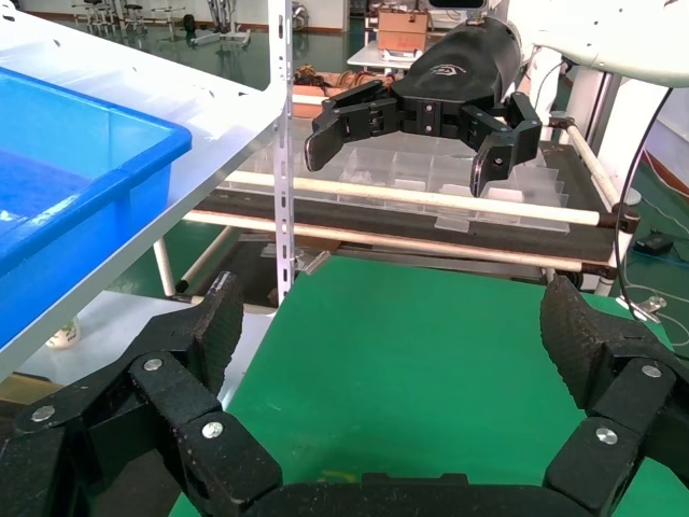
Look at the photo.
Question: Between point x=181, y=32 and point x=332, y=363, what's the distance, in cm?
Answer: 577.0 cm

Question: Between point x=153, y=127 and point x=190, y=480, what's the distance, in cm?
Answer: 35.6 cm

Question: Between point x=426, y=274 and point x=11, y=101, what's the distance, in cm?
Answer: 63.4 cm

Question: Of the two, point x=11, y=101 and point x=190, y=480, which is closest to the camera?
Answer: point x=190, y=480

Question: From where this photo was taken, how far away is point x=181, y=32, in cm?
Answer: 541.4 cm

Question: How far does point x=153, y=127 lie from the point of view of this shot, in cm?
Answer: 38.8 cm

